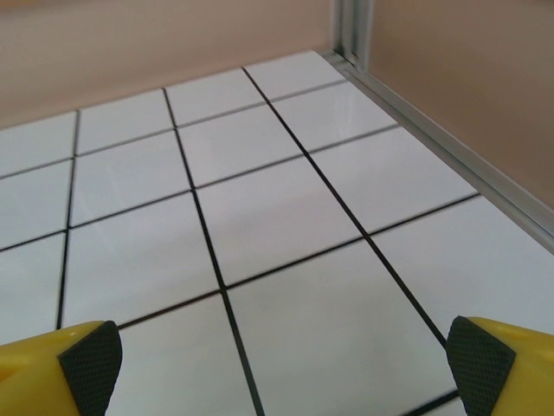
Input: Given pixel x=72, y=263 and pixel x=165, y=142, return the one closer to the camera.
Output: Should be pixel x=72, y=263.
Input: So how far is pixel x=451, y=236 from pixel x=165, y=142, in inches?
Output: The distance is about 10.3in.
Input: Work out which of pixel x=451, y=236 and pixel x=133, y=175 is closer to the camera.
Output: Pixel x=451, y=236 is the nearer one.
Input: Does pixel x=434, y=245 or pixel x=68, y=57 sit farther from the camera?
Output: Pixel x=68, y=57, it's more distant.
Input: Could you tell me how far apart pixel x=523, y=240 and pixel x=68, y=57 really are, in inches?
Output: They're about 18.5in apart.
